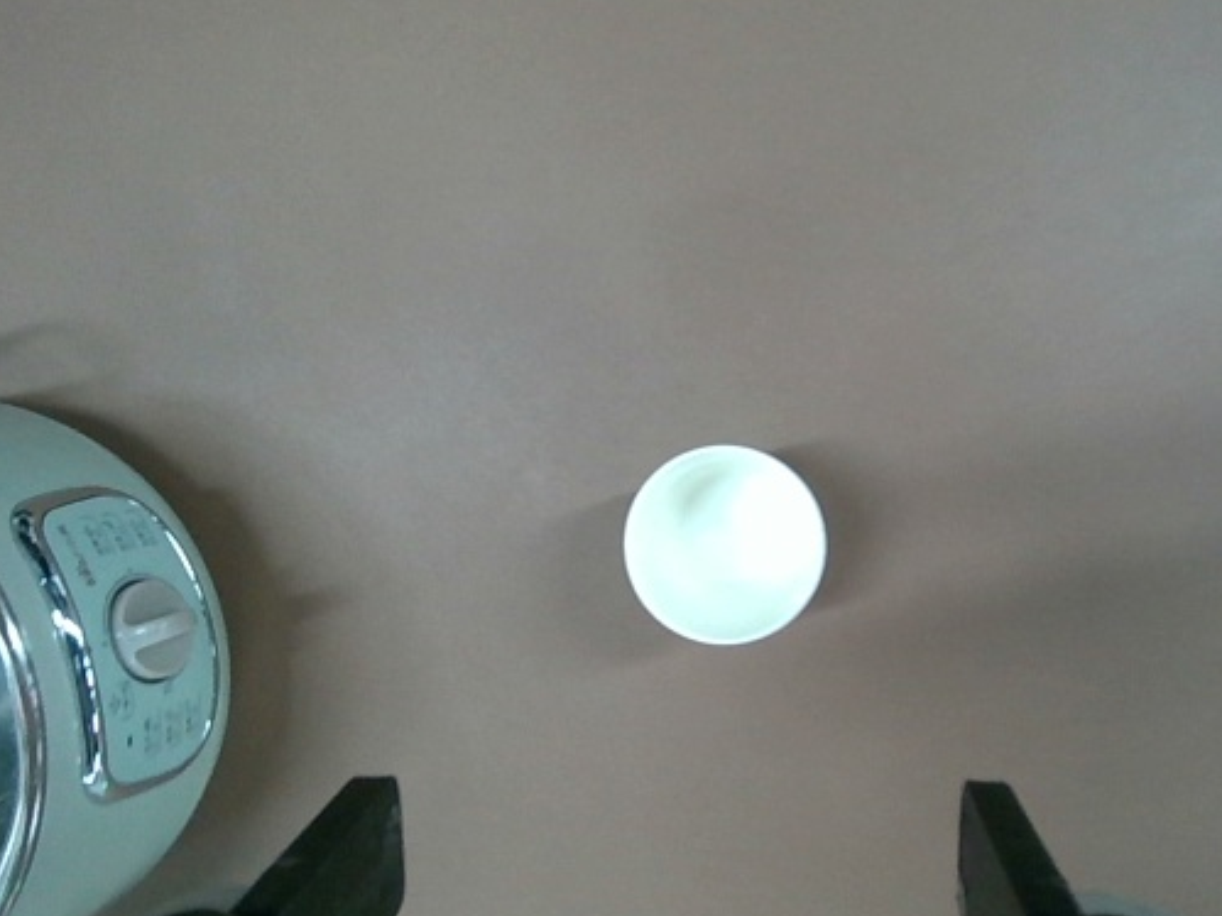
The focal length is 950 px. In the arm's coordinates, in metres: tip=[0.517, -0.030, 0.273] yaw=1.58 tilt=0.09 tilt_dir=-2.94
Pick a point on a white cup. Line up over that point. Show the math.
White cup: at (723, 530)
Where the gripper would land: (726, 626)
Offset right in the picture ≈ -0.002 m
Offset up in the picture ≈ 0.037 m
Picture right, in the arm's axes = (cos(yaw), sin(yaw)) = (cos(1.58), sin(1.58)) = (-0.009, 1.000)
Picture up, in the arm's axes = (-sin(yaw), cos(yaw)) = (-1.000, -0.009)
Move = offset right × picture right + offset up × picture up = -0.002 × (-0.009, 1.000) + 0.037 × (-1.000, -0.009) = (-0.037, -0.002) m
Target = tip + move = (0.517, -0.030) + (-0.037, -0.002) = (0.480, -0.032) m
Distance to move = √((-0.037)² + (-0.002)²) = 0.037 m
Lined up already (within 0.02 m)? 0.037 ≥ 0.02, so no
